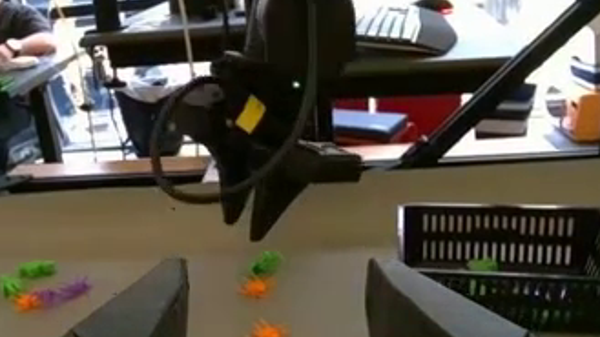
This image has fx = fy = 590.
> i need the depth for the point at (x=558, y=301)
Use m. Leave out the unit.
0.427
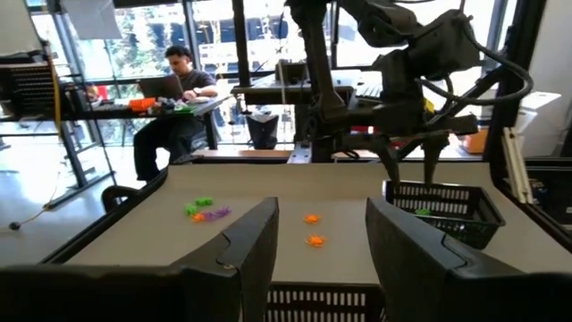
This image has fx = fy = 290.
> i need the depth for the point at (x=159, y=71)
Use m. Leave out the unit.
3.195
